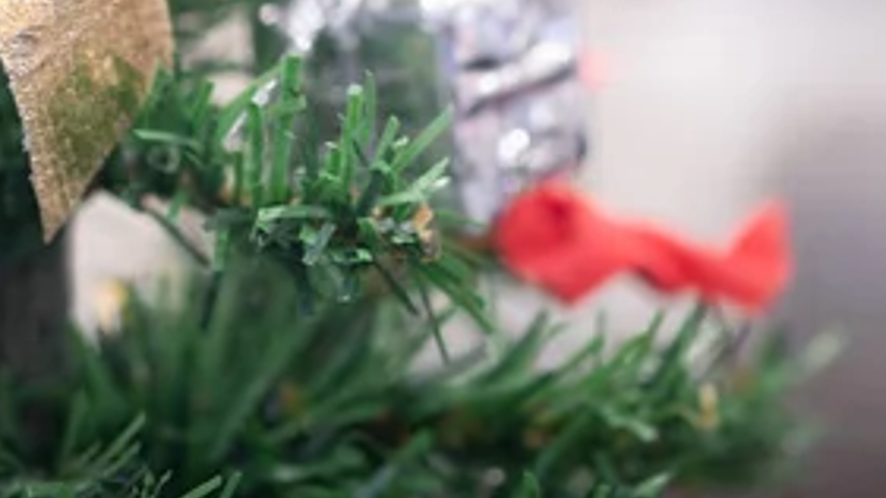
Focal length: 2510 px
The silver glitter ornament at (455, 45) lies at a distance from the red ribbon bow at (641, 250) of about 3.8 cm.
